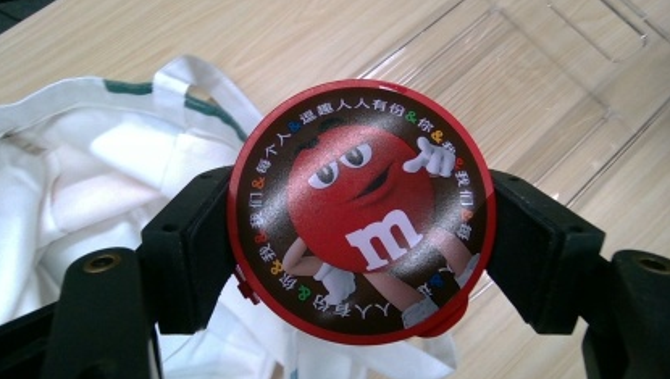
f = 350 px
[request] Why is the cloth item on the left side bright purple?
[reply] The cloth item on the left is not purple; it is white with a bit of green trim.
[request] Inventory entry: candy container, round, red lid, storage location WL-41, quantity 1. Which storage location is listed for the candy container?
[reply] WL-41
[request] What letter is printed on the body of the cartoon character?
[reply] A white letter m
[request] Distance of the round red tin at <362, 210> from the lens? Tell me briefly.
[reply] Approximately 2.9 in.
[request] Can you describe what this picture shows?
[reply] A black gripper holds a round red container with a cartoon candy character on its lid, above a light wooden surface with a white cloth item and a clear plastic object.
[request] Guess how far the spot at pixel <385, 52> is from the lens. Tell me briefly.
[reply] That's 13.2 in.
